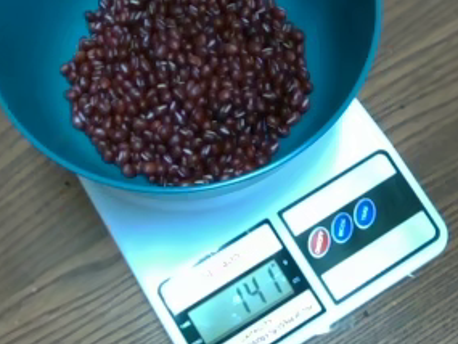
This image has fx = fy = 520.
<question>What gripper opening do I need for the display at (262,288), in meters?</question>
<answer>The span of the display at (262,288) from edge to edge is 0.020 m.</answer>
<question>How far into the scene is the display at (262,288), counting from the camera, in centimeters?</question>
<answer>In this image, the depth of the display at (262,288) is roughly 26.6 cm.</answer>
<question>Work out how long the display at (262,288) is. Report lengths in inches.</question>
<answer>The estimated length of the display at (262,288) is 2.0 in.</answer>
